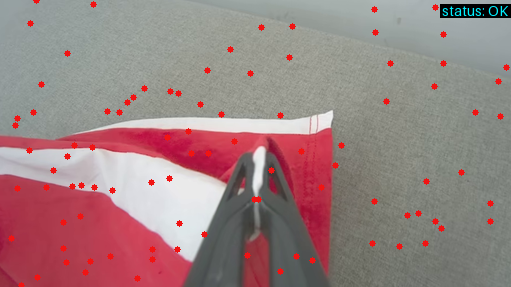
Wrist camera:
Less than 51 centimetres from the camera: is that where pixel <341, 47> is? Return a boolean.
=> True
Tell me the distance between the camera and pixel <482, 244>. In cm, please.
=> Approx. 15.6 centimetres.
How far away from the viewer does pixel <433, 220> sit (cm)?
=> Approx. 16.6 centimetres.
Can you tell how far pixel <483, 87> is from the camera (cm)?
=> Approx. 19.5 centimetres.
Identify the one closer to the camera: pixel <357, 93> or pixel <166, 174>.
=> Pixel <166, 174>.
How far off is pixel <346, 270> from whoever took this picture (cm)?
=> Approx. 16.8 centimetres.
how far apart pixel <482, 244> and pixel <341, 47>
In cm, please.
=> Approx. 18.1 centimetres.
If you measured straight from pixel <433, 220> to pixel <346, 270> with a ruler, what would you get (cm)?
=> Approx. 6.3 centimetres.
